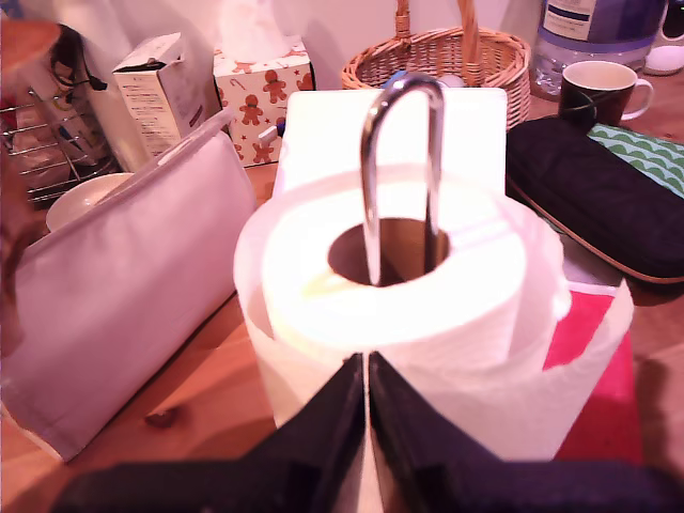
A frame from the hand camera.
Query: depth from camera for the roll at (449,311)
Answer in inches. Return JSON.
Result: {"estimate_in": 5.9}
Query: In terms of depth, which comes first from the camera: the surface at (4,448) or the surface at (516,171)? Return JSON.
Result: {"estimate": "surface at (4,448)"}
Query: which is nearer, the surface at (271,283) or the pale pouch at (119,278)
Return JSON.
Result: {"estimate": "surface at (271,283)"}
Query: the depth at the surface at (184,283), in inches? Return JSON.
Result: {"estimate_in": 15.7}
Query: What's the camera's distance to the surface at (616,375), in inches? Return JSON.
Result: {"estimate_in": 14.3}
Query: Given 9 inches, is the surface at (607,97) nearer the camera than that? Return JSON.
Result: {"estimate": false}
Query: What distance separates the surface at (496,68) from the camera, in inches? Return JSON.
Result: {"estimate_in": 23.5}
